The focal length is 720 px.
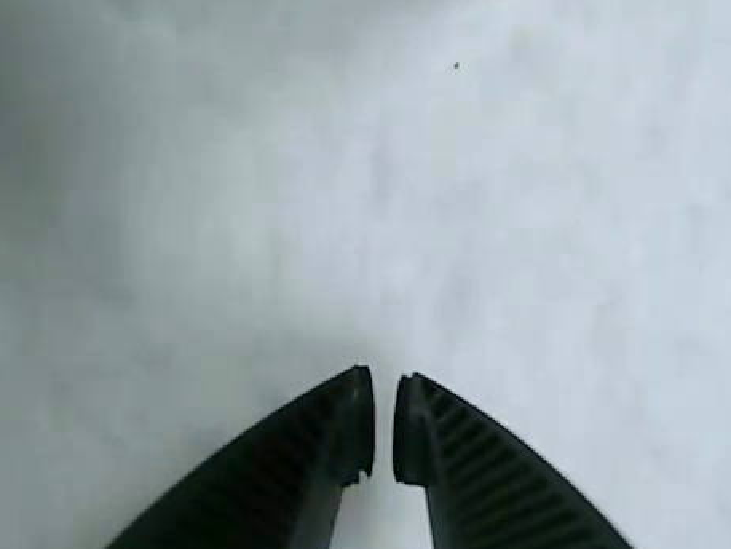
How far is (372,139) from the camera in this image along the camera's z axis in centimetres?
14.1

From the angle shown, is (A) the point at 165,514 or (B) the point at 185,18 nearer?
(A) the point at 165,514

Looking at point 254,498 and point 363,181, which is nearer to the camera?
point 254,498

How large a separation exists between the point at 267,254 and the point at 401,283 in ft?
0.09

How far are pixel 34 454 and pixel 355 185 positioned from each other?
76 mm

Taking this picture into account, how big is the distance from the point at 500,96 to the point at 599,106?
0.064 ft

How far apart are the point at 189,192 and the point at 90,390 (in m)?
0.04

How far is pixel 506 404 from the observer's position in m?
0.13

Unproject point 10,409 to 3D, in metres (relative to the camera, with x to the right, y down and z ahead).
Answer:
(-0.064, 0.025, 0.136)

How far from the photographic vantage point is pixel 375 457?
0.433 ft

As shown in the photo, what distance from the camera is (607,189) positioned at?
0.14m

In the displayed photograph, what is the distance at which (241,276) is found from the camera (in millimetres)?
138

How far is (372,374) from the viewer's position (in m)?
0.14

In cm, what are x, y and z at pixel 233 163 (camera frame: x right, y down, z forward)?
(-2.5, -2.1, 14.1)

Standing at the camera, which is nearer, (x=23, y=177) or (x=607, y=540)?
(x=607, y=540)

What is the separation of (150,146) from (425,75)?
5.4 cm

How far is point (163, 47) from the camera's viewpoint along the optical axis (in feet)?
0.47

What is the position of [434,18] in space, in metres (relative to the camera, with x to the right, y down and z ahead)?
(0.014, -0.050, 0.143)

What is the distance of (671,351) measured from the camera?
134 millimetres

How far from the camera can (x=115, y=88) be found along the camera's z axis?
0.471 feet
